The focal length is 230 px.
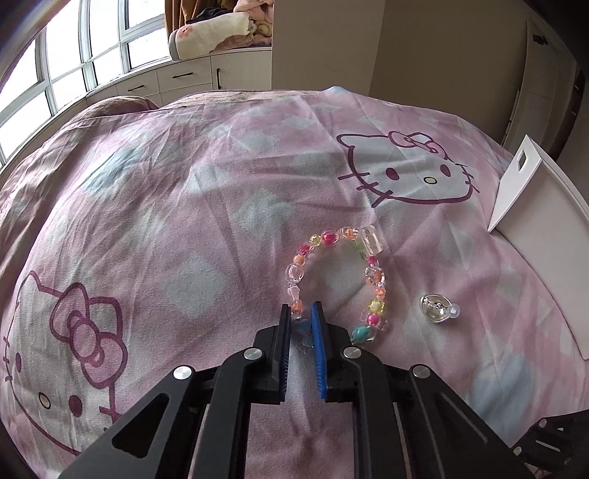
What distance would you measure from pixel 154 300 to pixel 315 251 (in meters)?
0.108

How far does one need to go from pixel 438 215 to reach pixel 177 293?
0.671 feet

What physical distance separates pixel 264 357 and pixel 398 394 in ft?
0.169

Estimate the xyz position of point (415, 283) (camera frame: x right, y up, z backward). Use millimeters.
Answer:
(80, -20, -137)

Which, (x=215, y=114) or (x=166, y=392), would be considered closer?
(x=166, y=392)

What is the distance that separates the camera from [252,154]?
0.193 meters

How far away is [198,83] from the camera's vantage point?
2.913 ft

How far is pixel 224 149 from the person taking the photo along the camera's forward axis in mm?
199

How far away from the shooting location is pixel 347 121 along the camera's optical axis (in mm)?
242

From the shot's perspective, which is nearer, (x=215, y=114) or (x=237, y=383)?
(x=237, y=383)

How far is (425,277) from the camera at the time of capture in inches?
5.48

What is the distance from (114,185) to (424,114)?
0.458 m

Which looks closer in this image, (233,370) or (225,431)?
(225,431)

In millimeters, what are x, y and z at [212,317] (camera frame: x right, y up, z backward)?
(-47, -36, -117)

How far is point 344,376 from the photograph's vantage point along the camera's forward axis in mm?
71

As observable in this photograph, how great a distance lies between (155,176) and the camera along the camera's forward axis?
0.561ft

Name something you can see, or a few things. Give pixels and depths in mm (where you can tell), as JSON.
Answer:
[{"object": "bedspread", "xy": [184, 221], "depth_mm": 150}, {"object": "earring", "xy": [438, 308], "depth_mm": 125}, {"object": "white box", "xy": [544, 235]}, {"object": "bracelet", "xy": [335, 279]}]

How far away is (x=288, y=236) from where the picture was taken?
0.150 meters
